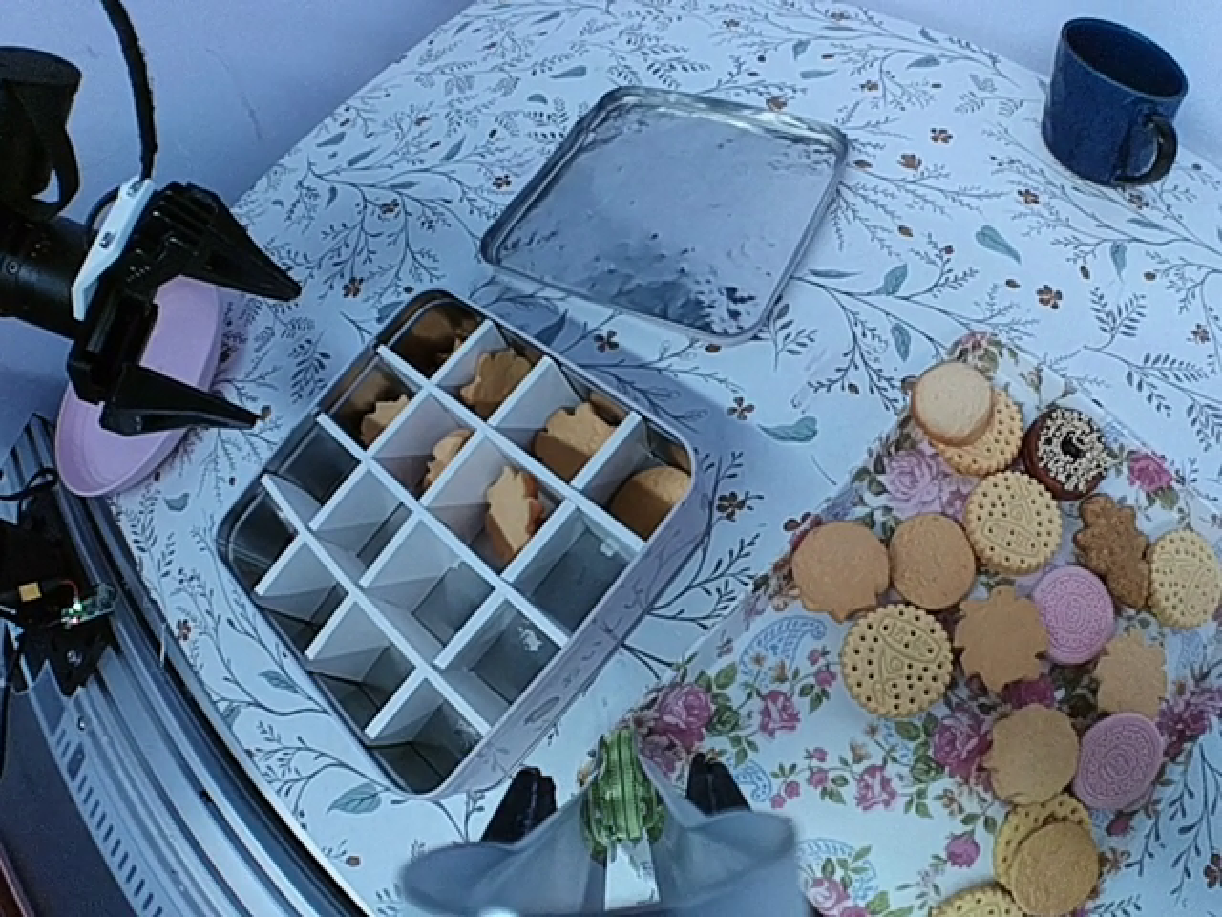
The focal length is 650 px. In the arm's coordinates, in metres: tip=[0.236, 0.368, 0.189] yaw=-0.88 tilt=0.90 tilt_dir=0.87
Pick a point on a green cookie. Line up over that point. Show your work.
Green cookie: at (623, 812)
Where the gripper would land: (717, 753)
Gap right in the picture ≈ 0.004 m
Gap up in the picture ≈ -0.003 m
Picture right, in the arm's axes = (cos(yaw), sin(yaw)) = (cos(-0.88), sin(-0.88)) = (0.637, -0.771)
Picture up, in the arm's axes = (-sin(yaw), cos(yaw)) = (0.771, 0.637)
Move = gap right × picture right + gap up × picture up = 0.004 × (0.637, -0.771) + (-0.003) × (0.771, 0.637) = (0.000, -0.005) m
Target = tip + move = (0.236, 0.368) + (0.000, -0.005) = (0.236, 0.363) m
Distance to move = √(0.000² + (-0.005)²) = 0.005 m
Lined up to begin with (within 0.02 m)? 0.005 < 0.02, so yes
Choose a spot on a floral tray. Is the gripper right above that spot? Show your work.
Floral tray: at (802, 736)
Where the gripper would land: (717, 753)
Gap right in the picture ≈ 0.036 m
Gap up in the picture ≈ 0.004 m
Picture right, in the arm's axes = (cos(yaw), sin(yaw)) = (cos(-0.88), sin(-0.88)) = (0.637, -0.771)
Picture up, in the arm's axes = (-sin(yaw), cos(yaw)) = (0.771, 0.637)
Move = gap right × picture right + gap up × picture up = 0.036 × (0.637, -0.771) + 0.004 × (0.771, 0.637) = (0.026, -0.025) m
Target = tip + move = (0.236, 0.368) + (0.026, -0.025) = (0.262, 0.343) m
Distance to move = √(0.026² + (-0.025)²) = 0.036 m
Lined up (within 0.02 m)? 0.036 ≥ 0.02, so no
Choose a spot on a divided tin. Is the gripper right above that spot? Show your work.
Divided tin: at (631, 574)
Where the gripper would land: (717, 753)
Gap right in the picture ≈ -0.024 m
Gap up in the picture ≈ 0.068 m
Picture right, in the arm's axes = (cos(yaw), sin(yaw)) = (cos(-0.88), sin(-0.88)) = (0.637, -0.771)
Picture up, in the arm's axes = (-sin(yaw), cos(yaw)) = (0.771, 0.637)
Move = gap right × picture right + gap up × picture up = -0.024 × (0.637, -0.771) + 0.068 × (0.771, 0.637) = (0.037, 0.062) m
Target = tip + move = (0.236, 0.368) + (0.037, 0.062) = (0.273, 0.430) m
Distance to move = √(0.037² + 0.062²) = 0.072 m
Lined up (within 0.02 m)? 0.072 ≥ 0.02, so no
